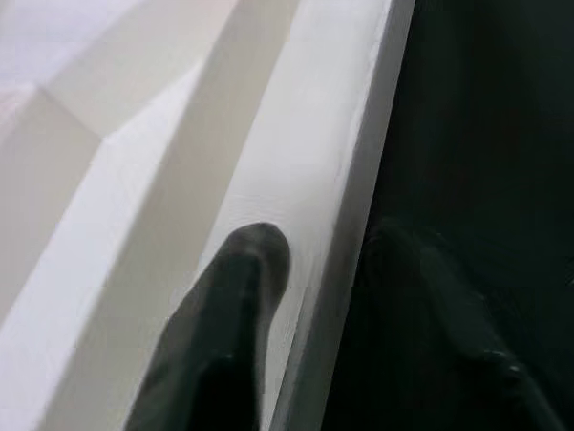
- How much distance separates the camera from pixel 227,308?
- Maybe 2.5 in.
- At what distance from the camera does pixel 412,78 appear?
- Roughly 5.5 in.
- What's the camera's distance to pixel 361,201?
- Looks like 4.3 in.
